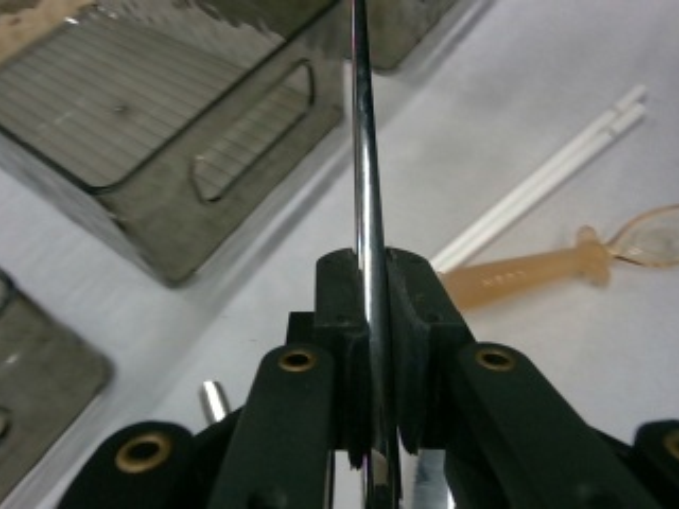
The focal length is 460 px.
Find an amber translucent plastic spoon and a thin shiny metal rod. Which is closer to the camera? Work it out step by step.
Amber translucent plastic spoon: at (669, 238), depth ≈ 22.1 cm
Thin shiny metal rod: at (382, 461), depth ≈ 7.9 cm
Depths: 7.9 < 22.1
Closer: thin shiny metal rod
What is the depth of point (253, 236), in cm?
24.0
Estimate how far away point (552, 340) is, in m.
0.199
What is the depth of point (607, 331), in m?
0.199
